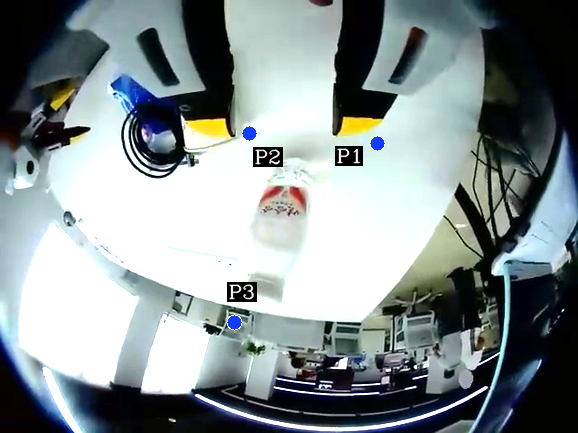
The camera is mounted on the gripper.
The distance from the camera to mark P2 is 220 mm.
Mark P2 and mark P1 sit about 158 mm from each other.
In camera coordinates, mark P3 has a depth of 2852 mm.
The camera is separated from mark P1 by 195 mm.
